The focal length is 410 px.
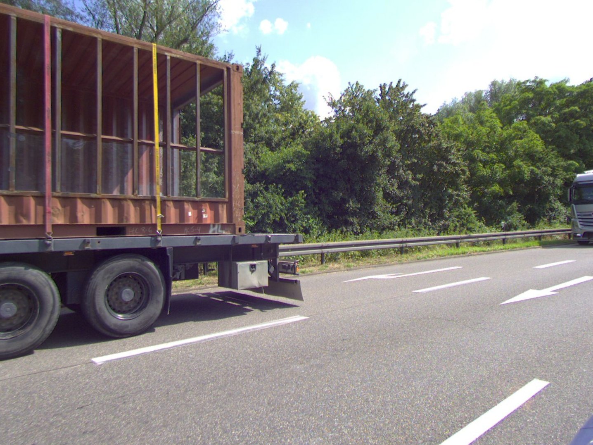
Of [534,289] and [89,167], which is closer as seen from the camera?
[89,167]

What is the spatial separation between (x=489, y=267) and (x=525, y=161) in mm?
25720

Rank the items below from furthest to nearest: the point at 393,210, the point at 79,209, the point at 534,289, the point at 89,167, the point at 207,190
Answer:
the point at 393,210
the point at 534,289
the point at 89,167
the point at 207,190
the point at 79,209

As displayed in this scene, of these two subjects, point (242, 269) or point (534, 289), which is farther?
point (534, 289)

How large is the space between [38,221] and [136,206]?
1144mm

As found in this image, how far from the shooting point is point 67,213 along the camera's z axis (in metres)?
4.78

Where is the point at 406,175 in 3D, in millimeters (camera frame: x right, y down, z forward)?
(5604, -2331, 21226)

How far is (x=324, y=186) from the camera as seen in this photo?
58.0ft

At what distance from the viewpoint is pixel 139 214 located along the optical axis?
5319mm

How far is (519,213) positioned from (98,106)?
96.7 feet

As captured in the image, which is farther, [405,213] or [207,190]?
[405,213]

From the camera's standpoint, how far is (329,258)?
13614 millimetres

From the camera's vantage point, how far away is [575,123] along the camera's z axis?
117 ft

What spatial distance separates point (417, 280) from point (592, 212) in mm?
17175

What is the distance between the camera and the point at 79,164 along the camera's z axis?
7027 mm

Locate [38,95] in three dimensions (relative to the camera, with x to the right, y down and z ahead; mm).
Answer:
(-4324, -2050, 6632)

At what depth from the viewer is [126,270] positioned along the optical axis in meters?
5.18

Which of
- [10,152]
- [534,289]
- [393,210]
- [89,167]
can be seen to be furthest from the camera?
[393,210]

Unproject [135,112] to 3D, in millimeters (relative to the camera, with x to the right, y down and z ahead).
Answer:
(-3064, -2011, 7614)

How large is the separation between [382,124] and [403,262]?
23.1 feet

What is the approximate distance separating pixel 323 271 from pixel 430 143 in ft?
46.0

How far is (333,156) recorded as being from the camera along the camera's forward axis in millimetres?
17020

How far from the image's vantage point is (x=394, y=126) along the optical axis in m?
20.2
